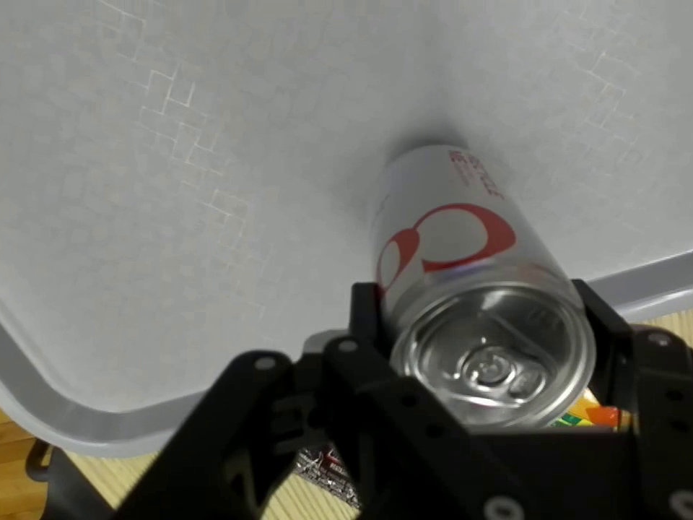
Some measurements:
How much farther away does pixel [1, 445] sit than pixel [406, 159]? Use millimetres.
Answer:
1166 millimetres.
Find the distance between pixel [57, 456] and the camera. Use millimetres.
Answer:
750 millimetres.
Looking at this photo, what's the depth of pixel [637, 385]? Use millimetres.
Answer:
96 millimetres.
Give me the range from the camera to pixel [552, 251]. Use millimetres.
Answer:
247 millimetres.
What depth would a depth sensor at the camera report for pixel [485, 56]? Use millimetres.
Answer:
210 millimetres.
How far is pixel [1, 445] located from pixel [94, 349]? Use millimetres.
Answer:
1377 millimetres.
What's the z-distance of pixel [94, 349] from the camera? Use millimetres.
Answer:
291 millimetres.
